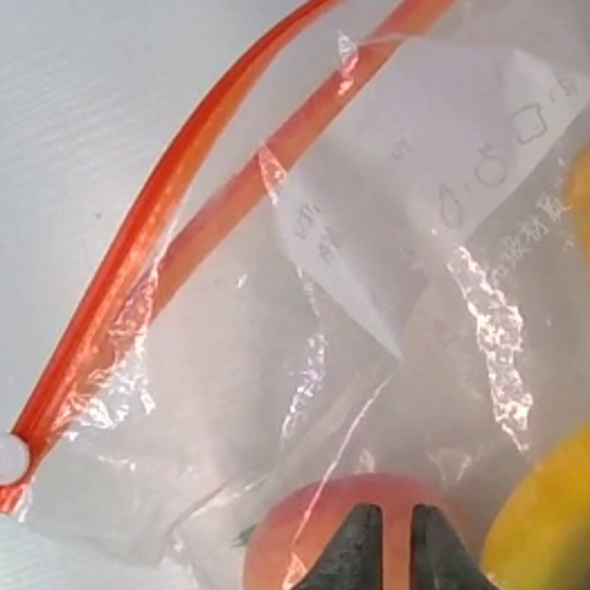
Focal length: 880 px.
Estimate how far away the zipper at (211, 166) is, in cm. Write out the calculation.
Real size ≈ 2.9 cm
Opposite edges: (176, 135), (256, 204)
Apparent size = √((256 − 176)² + (204 − 135)²) = 106 px
Depth = focal length × real size / apparent size = 880 × 2.9 / 106 = 24.1 cm
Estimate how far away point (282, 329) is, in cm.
26.5
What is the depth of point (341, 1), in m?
0.253
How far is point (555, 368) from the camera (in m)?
0.309
